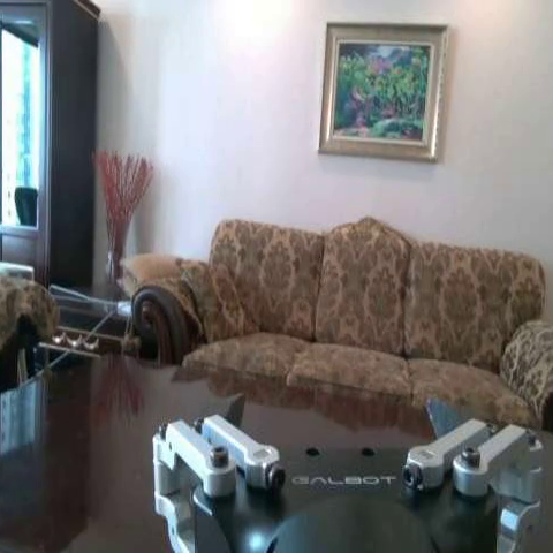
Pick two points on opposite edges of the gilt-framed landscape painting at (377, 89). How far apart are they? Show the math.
True size ≈ 78.2 cm
Edges: (324, 86), (441, 94)
Apparent size = √((441 − 324)² + (94 − 86)²) = 117 px
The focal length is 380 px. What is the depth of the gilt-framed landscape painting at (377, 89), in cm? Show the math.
Depth = focal length × true size / apparent size = 380 × 78.2 / 117 = 254.0 cm
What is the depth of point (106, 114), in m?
2.945
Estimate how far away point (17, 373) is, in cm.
146.6
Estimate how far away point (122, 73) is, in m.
2.905
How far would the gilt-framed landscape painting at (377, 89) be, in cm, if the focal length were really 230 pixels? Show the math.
Depth = focal length × true size / apparent size = 230 × 78.2 / 117 = 153.7 cm
